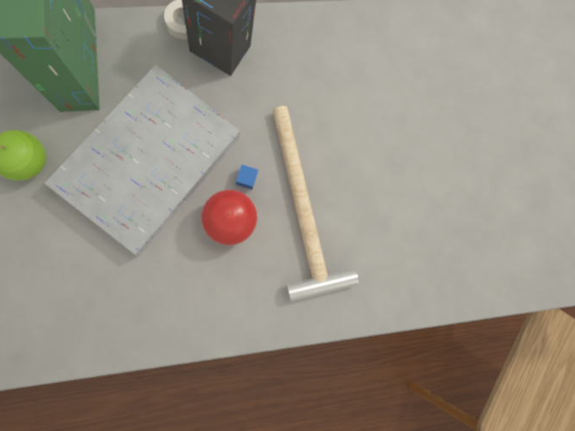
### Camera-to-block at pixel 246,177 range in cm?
61.7 cm

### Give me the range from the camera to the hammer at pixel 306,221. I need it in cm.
62.2 cm

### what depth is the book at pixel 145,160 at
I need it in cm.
58.5 cm

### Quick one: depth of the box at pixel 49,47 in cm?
44.3 cm

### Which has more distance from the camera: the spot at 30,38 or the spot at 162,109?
the spot at 162,109

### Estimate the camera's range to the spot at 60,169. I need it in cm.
56.4 cm

